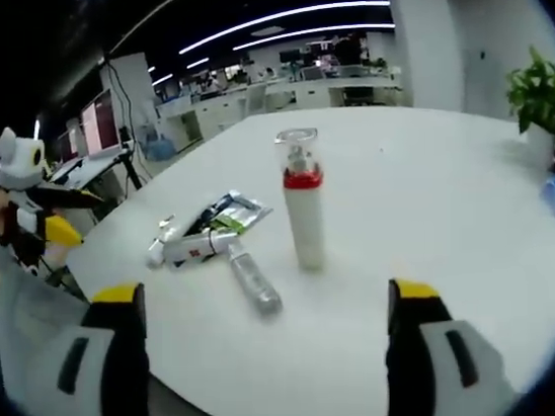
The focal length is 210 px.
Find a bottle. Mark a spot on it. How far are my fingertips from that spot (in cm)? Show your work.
Where the fingertips would meet: at (284, 276), depth ≈ 12.8 cm
Bottle: at (296, 143), depth ≈ 18.3 cm
Ahead = object depth - fingertip depth = 18.3 - 12.8 = 5.5 cm
Right of the fingertips ≈ 1.5 cm
Down from the fingertips ≈ -9.7 cm
Total distance = √(ahead² + right² + down²) = √(5.5² + 1.5² + (-9.7)²) = 11.3 cm
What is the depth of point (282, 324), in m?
0.194
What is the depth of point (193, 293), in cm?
25.2
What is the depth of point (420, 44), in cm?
147.0
